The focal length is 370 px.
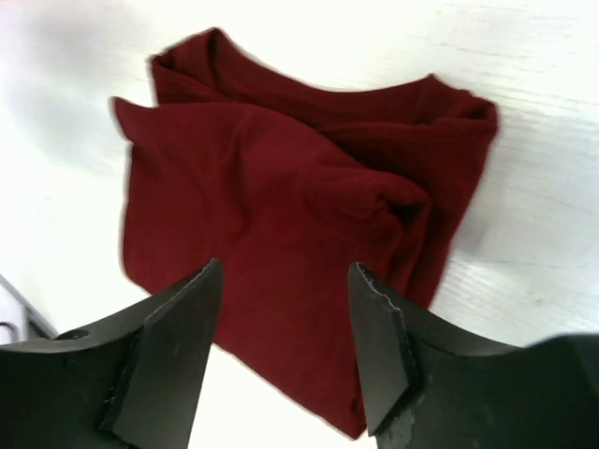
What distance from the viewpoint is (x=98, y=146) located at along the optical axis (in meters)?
0.380

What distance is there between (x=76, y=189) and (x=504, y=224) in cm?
43.7

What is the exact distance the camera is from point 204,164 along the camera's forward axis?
24.6 cm

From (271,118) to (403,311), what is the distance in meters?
0.153

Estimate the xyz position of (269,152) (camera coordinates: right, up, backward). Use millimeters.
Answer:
(-18, 45, -210)

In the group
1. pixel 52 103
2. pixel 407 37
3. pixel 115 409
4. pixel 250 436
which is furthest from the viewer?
pixel 52 103

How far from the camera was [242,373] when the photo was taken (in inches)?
12.51

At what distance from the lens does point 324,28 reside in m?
0.220

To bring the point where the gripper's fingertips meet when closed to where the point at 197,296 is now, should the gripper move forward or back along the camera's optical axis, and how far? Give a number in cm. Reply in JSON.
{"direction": "back", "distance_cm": 3.6}

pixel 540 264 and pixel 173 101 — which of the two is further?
pixel 173 101

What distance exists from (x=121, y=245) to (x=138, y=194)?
5.4 cm

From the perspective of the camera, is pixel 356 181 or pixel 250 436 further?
pixel 250 436

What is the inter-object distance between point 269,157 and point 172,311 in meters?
0.133

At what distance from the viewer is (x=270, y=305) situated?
0.238m

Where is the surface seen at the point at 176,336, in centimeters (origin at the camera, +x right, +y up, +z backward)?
(-3.2, -2.8, -9.5)

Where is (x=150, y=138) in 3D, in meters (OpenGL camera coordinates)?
(-0.108, 0.066, -0.263)

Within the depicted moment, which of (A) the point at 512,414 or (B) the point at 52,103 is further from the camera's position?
(B) the point at 52,103

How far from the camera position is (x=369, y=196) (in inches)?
6.35

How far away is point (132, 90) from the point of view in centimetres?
33.3

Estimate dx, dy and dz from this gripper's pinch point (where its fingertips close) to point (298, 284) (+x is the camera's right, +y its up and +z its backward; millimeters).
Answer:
(5, -17, -79)

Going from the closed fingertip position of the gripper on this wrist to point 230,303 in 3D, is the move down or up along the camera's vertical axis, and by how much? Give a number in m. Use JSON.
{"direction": "down", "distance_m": 0.034}

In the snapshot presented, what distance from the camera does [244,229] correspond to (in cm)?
25.4

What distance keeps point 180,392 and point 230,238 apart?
0.548ft

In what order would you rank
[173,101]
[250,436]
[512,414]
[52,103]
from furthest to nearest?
[52,103], [250,436], [173,101], [512,414]

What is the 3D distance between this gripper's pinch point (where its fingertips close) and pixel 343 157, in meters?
0.071

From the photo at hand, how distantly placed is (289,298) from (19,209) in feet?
1.663

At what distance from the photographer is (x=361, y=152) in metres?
0.208
